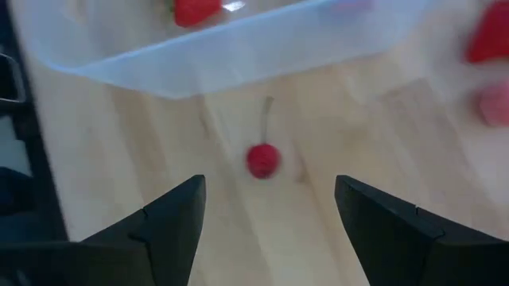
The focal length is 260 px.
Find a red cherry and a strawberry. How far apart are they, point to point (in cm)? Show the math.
Red cherry: pixel (264, 157), depth ≈ 16.8 cm
Strawberry: pixel (196, 13), depth ≈ 16.5 cm
Offset in the image plane ≈ 10.2 cm
Depth offset = 16.8 - 16.5 = 0.3 cm
Straight-line distance = sqrt(offset in the image plane^2 + depth offset^2) = sqrt(10.2^2 + 0.3^2) = 10.2 cm
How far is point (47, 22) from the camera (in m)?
0.223
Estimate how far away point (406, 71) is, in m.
0.159
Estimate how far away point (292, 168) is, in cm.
16.7
